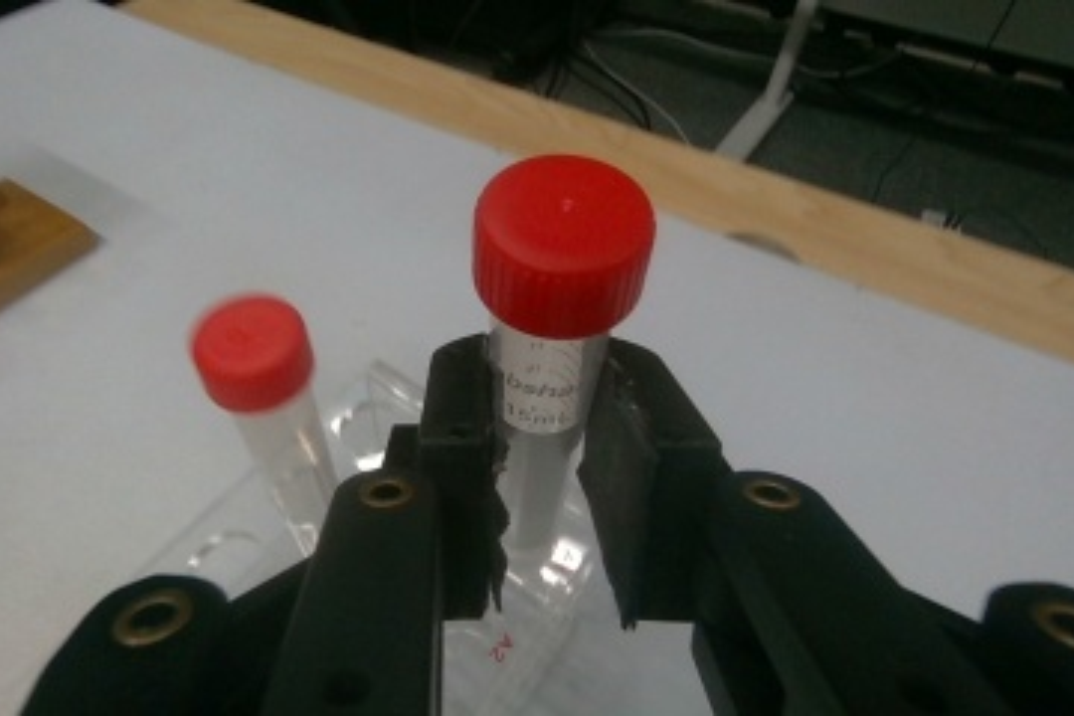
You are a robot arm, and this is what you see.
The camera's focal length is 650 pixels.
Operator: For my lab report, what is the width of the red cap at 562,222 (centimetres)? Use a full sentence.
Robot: To grasp the red cap at 562,222, the gripper must open about 1.6 cm.
